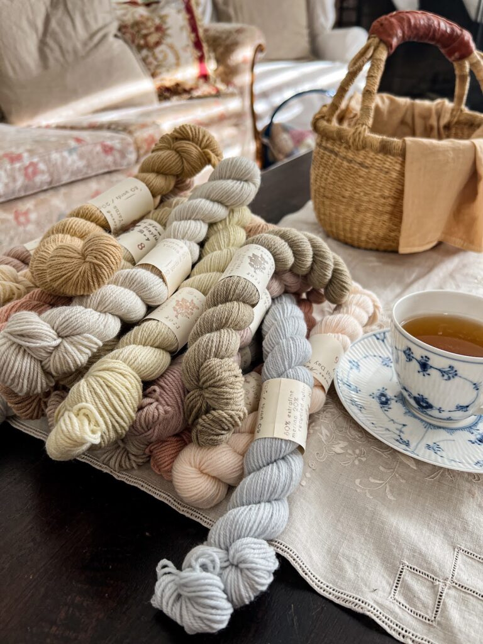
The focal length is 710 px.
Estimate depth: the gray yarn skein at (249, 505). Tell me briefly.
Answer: About 20.3 inches.
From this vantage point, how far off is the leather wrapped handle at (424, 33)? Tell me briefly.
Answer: 34.7 inches or so.
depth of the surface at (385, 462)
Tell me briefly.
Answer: Estimated at 23.1 inches.
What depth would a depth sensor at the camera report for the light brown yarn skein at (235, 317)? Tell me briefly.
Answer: Around 23.1 inches.
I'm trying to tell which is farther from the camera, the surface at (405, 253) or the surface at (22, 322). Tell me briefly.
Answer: Looks like the surface at (405, 253).
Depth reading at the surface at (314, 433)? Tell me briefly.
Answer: It's 24.2 inches away.
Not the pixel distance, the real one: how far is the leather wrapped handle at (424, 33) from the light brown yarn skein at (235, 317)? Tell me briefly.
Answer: roughly 20.4 inches
